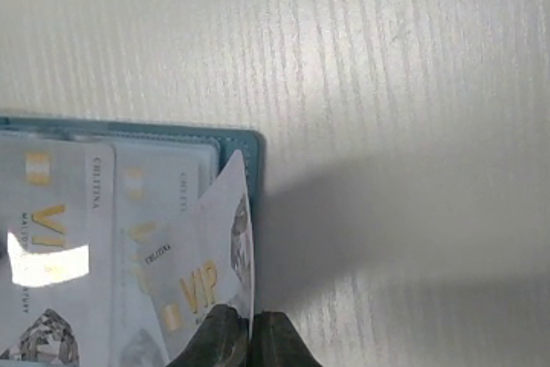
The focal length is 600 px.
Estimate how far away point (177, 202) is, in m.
0.199
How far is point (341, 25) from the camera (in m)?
0.177
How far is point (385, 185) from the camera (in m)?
0.181
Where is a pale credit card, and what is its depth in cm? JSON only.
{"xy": [38, 191], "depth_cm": 21.8}
